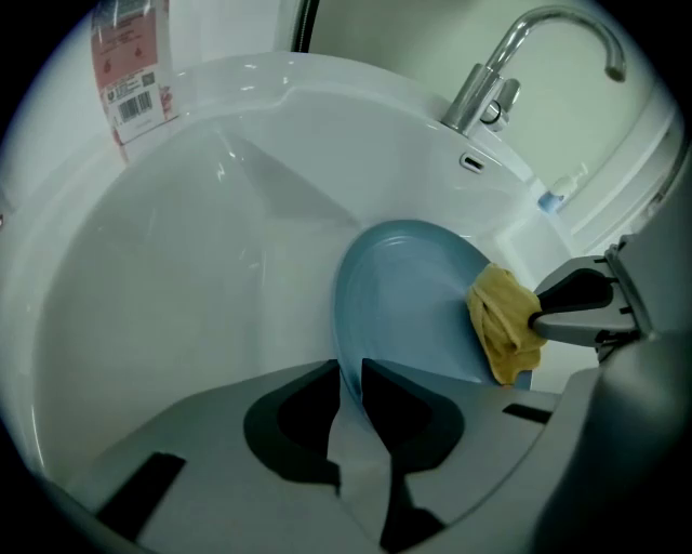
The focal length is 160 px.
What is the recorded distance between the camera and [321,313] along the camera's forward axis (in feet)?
0.475

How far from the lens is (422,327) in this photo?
146mm

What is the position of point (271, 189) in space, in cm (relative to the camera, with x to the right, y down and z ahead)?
(-7.4, -8.6, 14.0)

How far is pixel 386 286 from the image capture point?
0.495 ft

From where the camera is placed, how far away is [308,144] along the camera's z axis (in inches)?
4.63

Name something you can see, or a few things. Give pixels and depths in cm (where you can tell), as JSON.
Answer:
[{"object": "tap", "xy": [471, 100]}, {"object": "plate", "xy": [416, 298], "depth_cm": 15.4}, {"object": "labelled bottle", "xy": [131, 66]}, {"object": "basin wall", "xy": [163, 272]}, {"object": "cloth", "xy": [503, 319]}]

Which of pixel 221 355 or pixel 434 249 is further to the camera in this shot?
pixel 434 249

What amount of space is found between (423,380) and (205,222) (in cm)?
16.2

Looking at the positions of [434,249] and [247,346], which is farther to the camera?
[434,249]

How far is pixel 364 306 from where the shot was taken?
0.141m

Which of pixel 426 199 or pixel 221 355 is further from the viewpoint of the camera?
pixel 426 199

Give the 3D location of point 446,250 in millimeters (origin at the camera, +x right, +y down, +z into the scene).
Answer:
(126, -36, 192)

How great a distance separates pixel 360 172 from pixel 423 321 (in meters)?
0.162

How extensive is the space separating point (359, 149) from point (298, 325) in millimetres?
171

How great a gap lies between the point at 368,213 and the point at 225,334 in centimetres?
18.7

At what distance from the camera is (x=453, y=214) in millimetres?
218

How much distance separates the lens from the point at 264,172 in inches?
4.90

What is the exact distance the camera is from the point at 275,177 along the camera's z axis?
0.433ft
